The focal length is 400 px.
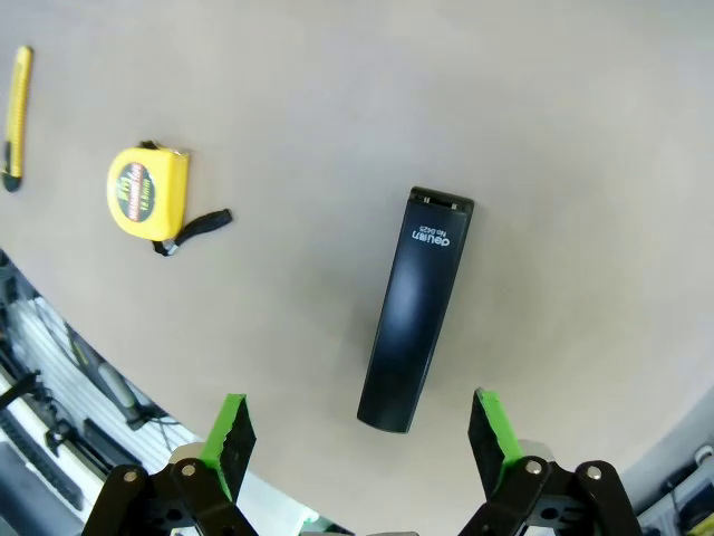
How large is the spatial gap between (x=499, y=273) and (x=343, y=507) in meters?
0.236

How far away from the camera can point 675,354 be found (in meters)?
0.190

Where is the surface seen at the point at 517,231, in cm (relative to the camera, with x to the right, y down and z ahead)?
(8.2, -2.4, 19.6)

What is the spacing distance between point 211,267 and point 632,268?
0.253 metres

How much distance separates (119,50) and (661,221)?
355mm

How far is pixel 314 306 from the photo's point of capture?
24.2 cm

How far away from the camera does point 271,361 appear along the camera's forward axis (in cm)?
26.7

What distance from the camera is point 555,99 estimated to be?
6.61 inches

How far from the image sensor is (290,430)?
28.6cm

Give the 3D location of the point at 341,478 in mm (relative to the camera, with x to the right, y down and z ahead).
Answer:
(-12, 155, 291)

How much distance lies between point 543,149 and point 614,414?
172 mm

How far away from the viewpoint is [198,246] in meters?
0.251

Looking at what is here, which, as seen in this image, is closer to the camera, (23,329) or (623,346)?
(623,346)

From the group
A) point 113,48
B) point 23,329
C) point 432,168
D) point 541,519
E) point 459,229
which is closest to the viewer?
point 541,519

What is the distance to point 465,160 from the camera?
191mm

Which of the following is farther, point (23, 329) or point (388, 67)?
point (23, 329)

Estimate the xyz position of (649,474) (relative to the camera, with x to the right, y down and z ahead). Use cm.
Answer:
(118.1, 78.4, 119.5)

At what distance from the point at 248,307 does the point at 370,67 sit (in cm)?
16.3

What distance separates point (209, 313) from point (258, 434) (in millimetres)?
107

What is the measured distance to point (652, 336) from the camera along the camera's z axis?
192 mm

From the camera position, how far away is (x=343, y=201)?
21.5cm

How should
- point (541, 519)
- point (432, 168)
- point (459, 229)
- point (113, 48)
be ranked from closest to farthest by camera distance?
1. point (541, 519)
2. point (459, 229)
3. point (432, 168)
4. point (113, 48)

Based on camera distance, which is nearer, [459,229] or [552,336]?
[459,229]
